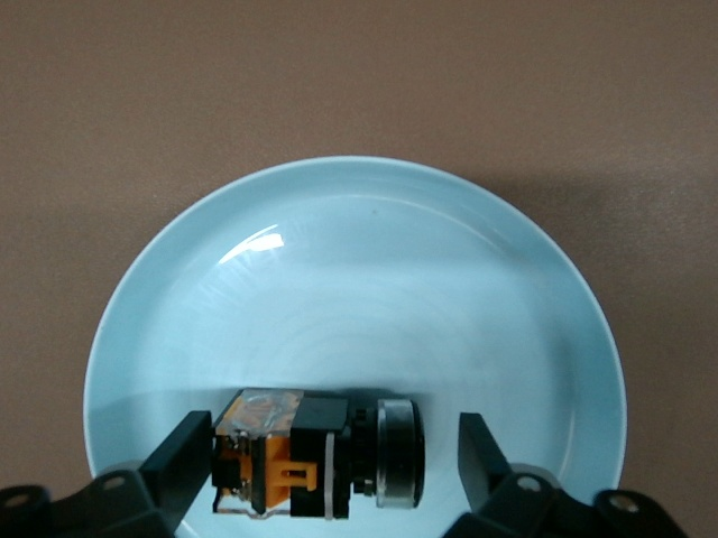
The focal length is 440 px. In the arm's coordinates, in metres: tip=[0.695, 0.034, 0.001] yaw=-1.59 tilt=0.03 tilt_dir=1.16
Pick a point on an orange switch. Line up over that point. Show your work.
Orange switch: pixel (319, 455)
Going straight down, the gripper lands at: (335, 438)
Offset right in the image ≈ -0.002 m
Offset up in the image ≈ 0.009 m (measured parallel to the ground, though from here the point appears below the landing spot)
Image right, in the arm's axes = (cos(yaw), sin(yaw)) = (cos(-1.59), sin(-1.59)) = (-0.019, -1.000)
Image up, in the arm's axes = (-sin(yaw), cos(yaw)) = (1.000, -0.019)
Move = offset right × image right + offset up × image up = -0.002 × (-0.019, -1.000) + 0.009 × (1.000, -0.019) = (0.009, 0.002) m
Goal = tip + move = (0.695, 0.034) + (0.009, 0.002) = (0.704, 0.036) m
Distance to move = √(0.009² + 0.002²) = 0.009 m
Lined up before the move (within 0.02 m)? 0.009 < 0.02, so yes
